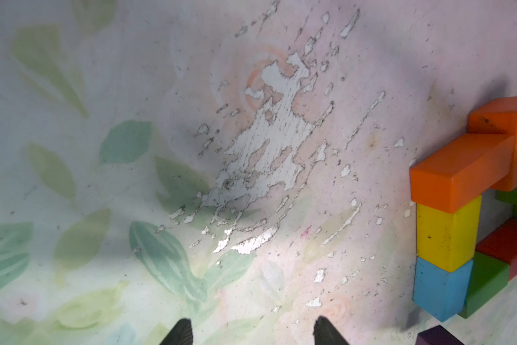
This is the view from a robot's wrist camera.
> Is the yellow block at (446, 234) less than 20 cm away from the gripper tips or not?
yes
